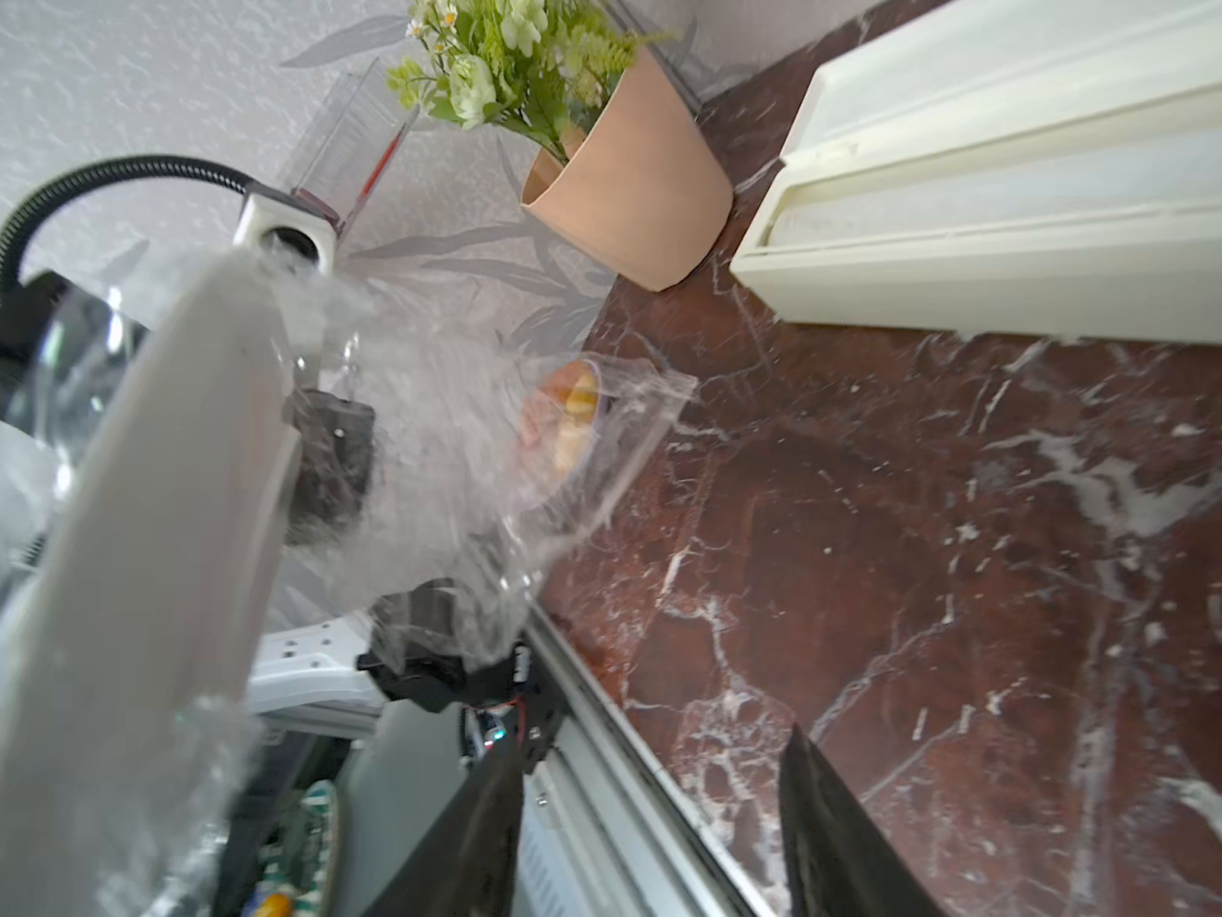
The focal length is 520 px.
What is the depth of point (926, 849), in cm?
23.8
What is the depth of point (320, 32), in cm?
60.1
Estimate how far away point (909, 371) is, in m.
0.35
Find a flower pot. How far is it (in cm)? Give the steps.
Pixel: (641, 199)
Edge pixels: (589, 133), (709, 249)
Size in the image = √((709 − 589)² + (249 − 133)²) = 167 px
Actual size ≈ 17.6 cm
Distance from the camera = focal length × actual size ÷ size in the image = 520 × 17.6 ÷ 167 = 54.8 cm
